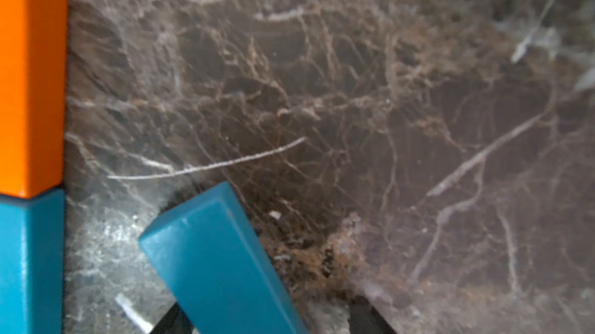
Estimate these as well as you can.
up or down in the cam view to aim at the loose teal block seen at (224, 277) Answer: up
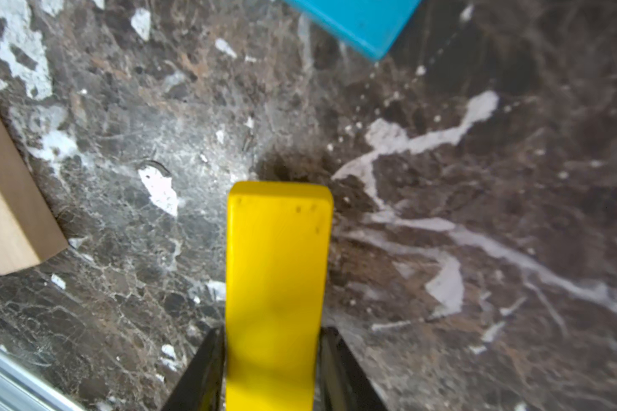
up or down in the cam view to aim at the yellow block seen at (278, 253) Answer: up
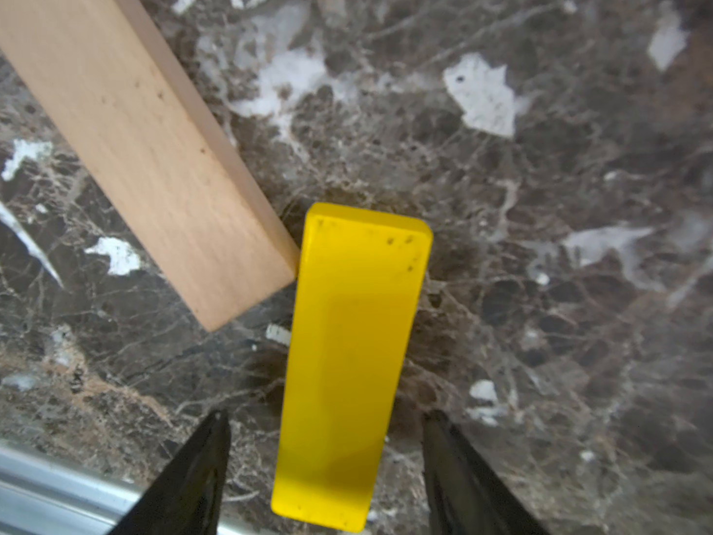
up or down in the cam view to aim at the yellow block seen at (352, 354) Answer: up
